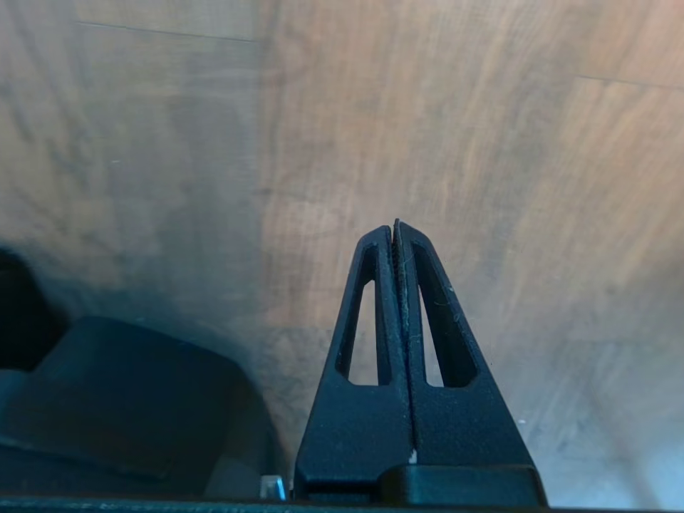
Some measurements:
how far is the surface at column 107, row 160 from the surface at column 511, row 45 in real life 0.33 m.
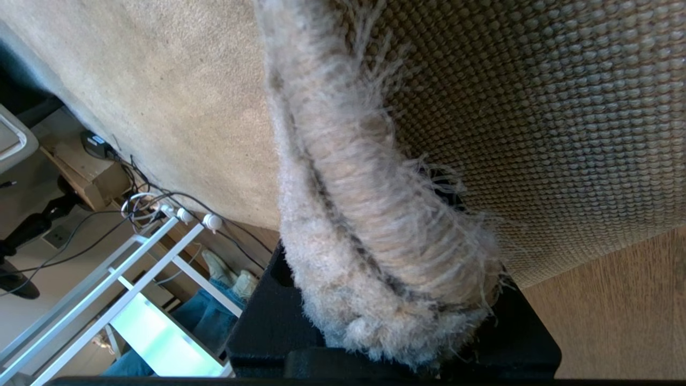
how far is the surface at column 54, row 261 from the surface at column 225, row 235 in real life 1.07 m.
